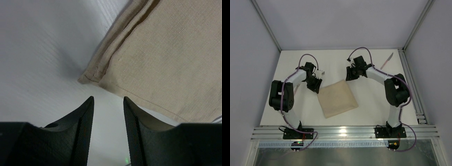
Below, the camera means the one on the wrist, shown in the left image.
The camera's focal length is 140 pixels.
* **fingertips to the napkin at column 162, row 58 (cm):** 8.0
